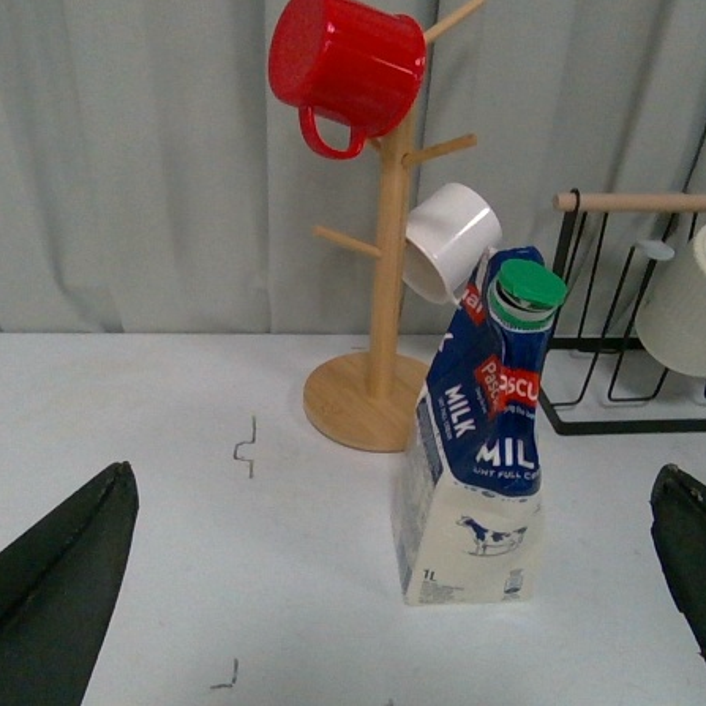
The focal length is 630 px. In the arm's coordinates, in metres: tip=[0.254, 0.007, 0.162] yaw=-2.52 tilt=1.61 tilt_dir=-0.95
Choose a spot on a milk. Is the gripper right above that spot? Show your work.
Milk: pixel (476, 471)
Where the gripper would land: below the picture
Gap right in the picture ≈ 0.068 m
Gap up in the picture ≈ 0.152 m
Picture right, in the arm's axes = (cos(yaw), sin(yaw)) = (cos(-2.52), sin(-2.52)) = (-0.813, -0.582)
Picture up, in the arm's axes = (-sin(yaw), cos(yaw)) = (0.582, -0.813)
Move = gap right × picture right + gap up × picture up = 0.068 × (-0.813, -0.582) + 0.152 × (0.582, -0.813) = (0.033, -0.163) m
New position = tip + move = (0.254, 0.007) + (0.033, -0.163) = (0.287, -0.156) m
Distance to move = √(0.033² + (-0.163)²) = 0.166 m
Lined up (within 0.02 m)? 0.166 ≥ 0.02, so no
